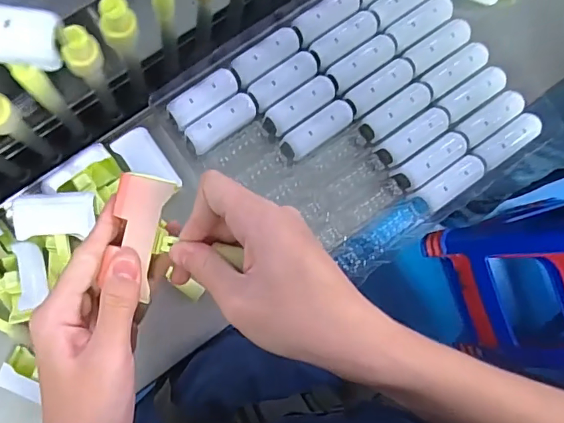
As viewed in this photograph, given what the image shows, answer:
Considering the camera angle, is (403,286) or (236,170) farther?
(403,286)

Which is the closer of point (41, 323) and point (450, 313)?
point (41, 323)

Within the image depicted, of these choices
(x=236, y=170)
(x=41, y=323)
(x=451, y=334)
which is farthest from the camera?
(x=451, y=334)

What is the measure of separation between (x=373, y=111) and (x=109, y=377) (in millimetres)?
390

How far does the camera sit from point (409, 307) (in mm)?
1436

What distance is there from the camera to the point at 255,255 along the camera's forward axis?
0.258 m

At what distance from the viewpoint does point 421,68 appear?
1.779ft

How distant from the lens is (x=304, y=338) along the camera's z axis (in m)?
0.246

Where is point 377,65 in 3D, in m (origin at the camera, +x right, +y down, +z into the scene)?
(0.100, -0.155, 0.535)

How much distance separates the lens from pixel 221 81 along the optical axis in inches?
20.00

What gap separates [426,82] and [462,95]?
4.0cm

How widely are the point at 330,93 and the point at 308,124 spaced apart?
0.145 feet

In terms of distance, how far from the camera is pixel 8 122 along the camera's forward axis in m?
0.352

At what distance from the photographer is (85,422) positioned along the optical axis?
0.246 meters

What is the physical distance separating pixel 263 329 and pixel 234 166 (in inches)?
10.77

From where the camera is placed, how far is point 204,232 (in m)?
0.281

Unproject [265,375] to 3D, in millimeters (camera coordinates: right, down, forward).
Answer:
(-13, 124, 364)

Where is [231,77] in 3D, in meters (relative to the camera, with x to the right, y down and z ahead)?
(-0.054, -0.139, 0.511)

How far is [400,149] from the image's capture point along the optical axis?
0.530m

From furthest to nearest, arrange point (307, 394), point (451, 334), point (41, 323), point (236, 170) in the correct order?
point (451, 334), point (236, 170), point (307, 394), point (41, 323)

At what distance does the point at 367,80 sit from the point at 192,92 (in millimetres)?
185

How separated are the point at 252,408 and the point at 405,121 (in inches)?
13.48

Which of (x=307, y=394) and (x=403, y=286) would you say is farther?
(x=403, y=286)
